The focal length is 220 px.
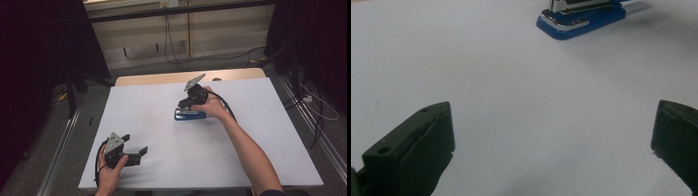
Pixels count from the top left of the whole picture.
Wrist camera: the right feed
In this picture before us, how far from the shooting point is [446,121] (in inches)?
3.26

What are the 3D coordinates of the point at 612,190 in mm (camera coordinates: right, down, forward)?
(58, 61, 143)

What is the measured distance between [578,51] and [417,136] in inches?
8.69

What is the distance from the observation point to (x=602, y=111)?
192 mm

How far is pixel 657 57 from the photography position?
254 millimetres

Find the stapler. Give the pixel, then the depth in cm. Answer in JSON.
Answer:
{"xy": [579, 17], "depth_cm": 27.9}

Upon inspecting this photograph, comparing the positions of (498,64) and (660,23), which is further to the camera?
(660,23)

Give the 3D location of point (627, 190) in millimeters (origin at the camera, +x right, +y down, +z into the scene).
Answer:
(68, 61, 143)

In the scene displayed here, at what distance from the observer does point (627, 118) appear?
0.612 feet

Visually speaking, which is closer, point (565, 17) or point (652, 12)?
point (565, 17)

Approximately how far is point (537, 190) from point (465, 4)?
29.3 centimetres

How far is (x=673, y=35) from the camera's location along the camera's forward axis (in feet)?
0.956

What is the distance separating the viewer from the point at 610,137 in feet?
0.564

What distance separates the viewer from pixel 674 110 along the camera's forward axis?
0.261 ft

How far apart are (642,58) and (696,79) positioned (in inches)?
2.28

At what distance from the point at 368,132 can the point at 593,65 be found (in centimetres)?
21.4

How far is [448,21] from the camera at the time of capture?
0.965 feet

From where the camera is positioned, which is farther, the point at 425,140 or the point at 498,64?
the point at 498,64
